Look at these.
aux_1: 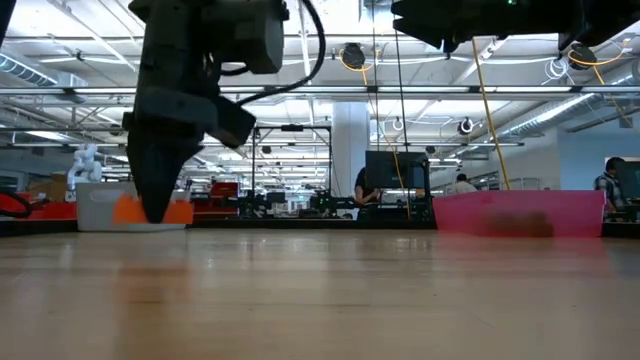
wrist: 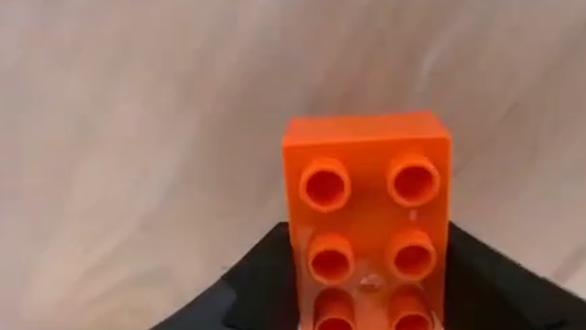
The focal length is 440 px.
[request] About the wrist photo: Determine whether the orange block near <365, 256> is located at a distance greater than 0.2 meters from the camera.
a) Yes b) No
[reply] b
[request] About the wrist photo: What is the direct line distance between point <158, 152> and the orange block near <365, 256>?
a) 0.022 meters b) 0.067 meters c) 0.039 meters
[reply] b
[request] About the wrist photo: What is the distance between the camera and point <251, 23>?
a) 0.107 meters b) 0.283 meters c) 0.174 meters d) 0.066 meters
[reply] a
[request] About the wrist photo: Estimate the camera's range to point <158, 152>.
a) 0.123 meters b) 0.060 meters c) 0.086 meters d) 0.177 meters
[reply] a
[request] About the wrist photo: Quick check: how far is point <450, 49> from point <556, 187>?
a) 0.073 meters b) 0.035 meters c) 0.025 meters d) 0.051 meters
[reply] d
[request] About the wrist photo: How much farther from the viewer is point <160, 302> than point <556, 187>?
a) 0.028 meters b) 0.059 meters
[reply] a
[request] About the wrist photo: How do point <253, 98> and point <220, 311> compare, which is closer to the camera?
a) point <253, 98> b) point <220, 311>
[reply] b
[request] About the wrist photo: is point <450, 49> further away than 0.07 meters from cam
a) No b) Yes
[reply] b
